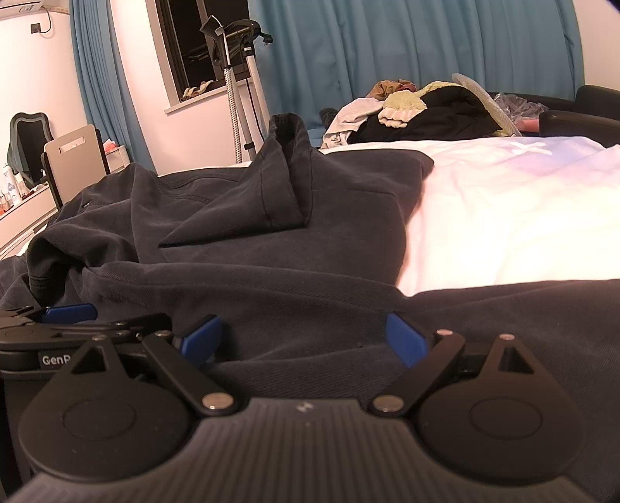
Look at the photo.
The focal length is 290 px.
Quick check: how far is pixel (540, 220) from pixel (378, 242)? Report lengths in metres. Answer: The distance is about 0.137m.
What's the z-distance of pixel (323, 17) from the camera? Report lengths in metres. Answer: I'd estimate 0.990m.
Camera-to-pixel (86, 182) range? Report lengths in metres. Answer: Its depth is about 1.011m.
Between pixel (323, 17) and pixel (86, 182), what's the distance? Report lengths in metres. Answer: Around 1.310m, point to point.
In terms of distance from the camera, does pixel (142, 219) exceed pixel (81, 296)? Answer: yes
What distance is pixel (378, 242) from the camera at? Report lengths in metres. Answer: The depth is 0.181m.
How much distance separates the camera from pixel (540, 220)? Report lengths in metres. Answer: About 0.168m from the camera.
